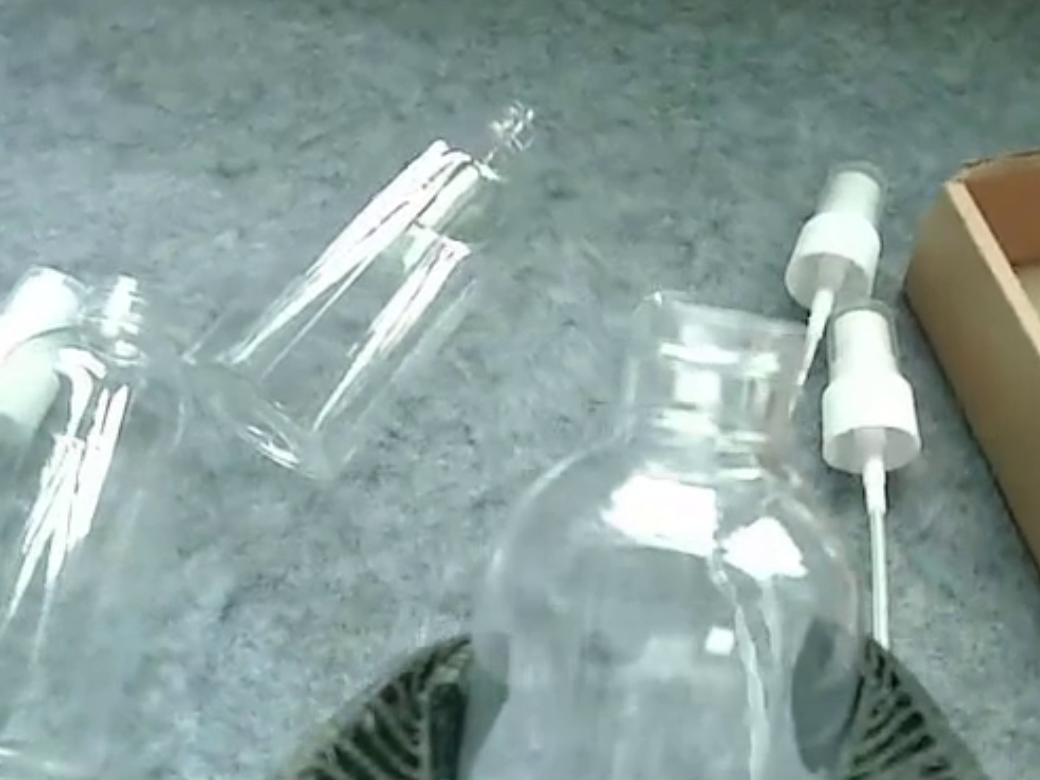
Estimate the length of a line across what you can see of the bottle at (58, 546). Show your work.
Actual size ≈ 12.2 cm
Edge pixels: (58, 273), (58, 778)
Size in the image = 778 − 273 = 505 px
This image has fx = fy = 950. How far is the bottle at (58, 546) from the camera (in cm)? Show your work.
Distance = focal length × actual size / size in the image = 950 × 12.2 / 505 = 23.0 cm
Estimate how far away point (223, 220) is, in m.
0.267
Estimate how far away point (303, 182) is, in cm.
27.5
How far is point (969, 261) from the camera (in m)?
0.230
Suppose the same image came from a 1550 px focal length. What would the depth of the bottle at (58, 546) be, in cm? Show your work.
Distance = focal length × actual size / size in the image = 1550 × 12.2 / 505 = 37.4 cm
